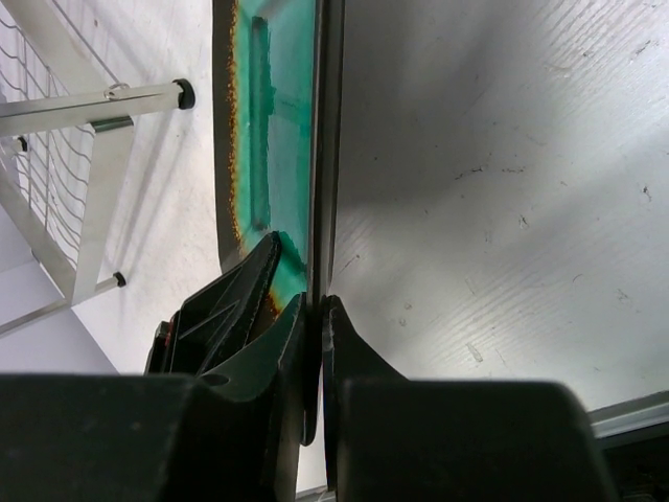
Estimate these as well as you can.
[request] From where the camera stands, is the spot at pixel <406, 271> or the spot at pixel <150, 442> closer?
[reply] spot at pixel <150, 442>
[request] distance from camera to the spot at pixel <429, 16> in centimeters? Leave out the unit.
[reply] 19.2
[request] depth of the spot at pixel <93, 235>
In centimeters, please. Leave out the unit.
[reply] 42.1
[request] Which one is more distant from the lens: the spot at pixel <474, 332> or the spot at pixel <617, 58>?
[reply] spot at pixel <474, 332>
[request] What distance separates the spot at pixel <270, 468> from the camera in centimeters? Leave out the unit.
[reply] 6.2
